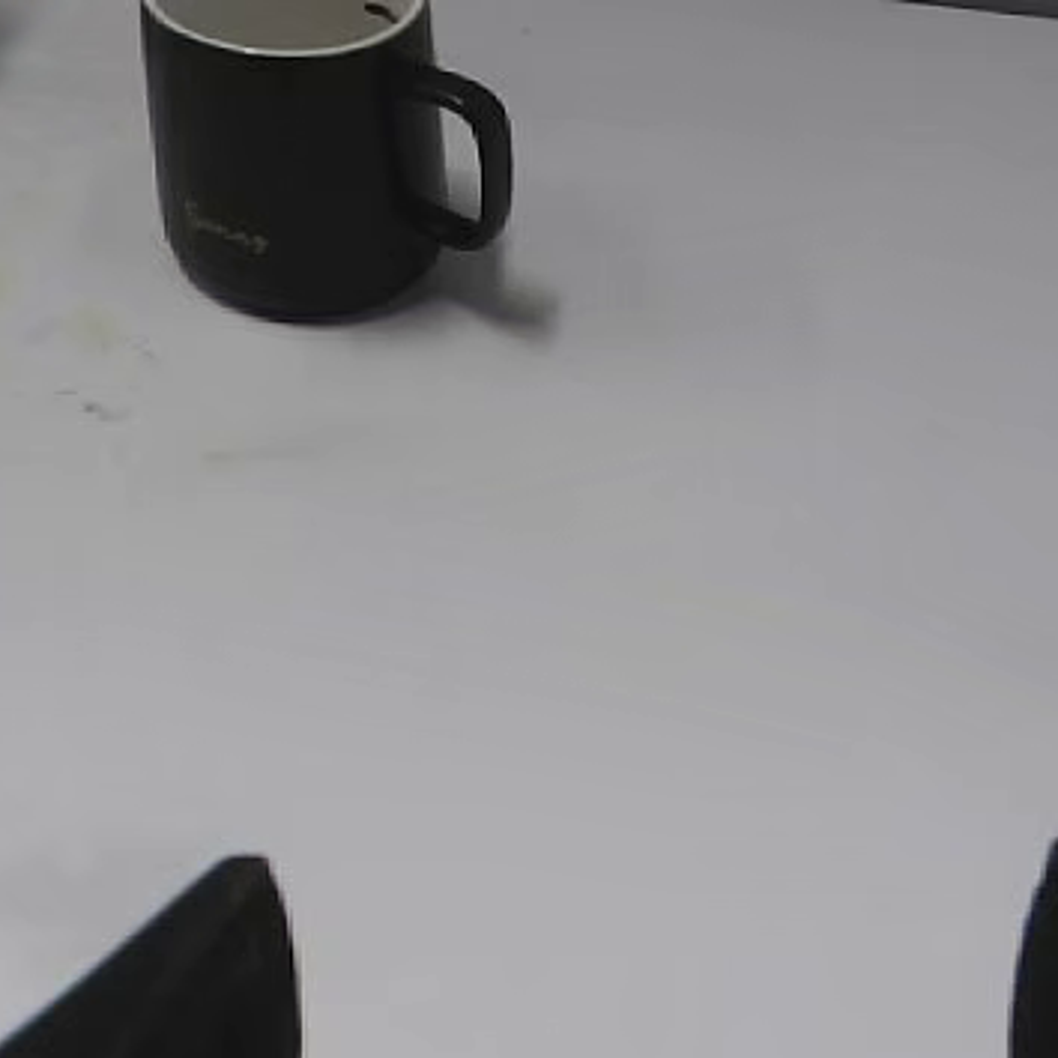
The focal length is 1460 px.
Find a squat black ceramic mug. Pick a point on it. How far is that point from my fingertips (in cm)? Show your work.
Where the fingertips would meet: pixel (667, 970), depth ≈ 12.1 cm
Squat black ceramic mug: pixel (294, 106), depth ≈ 40.1 cm
Forward = object depth - fingertip depth = 40.1 - 12.1 = 28.0 cm
Right of the fingertips ≈ -10.4 cm
Down from the fingertips ≈ -17.7 cm
Straight-line distance = √(forward² + right² + down²) = √(28.0² + (-10.4)² + (-17.7)²) = 34.7 cm
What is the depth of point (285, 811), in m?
0.354
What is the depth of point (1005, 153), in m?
0.560
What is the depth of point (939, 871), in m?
0.366
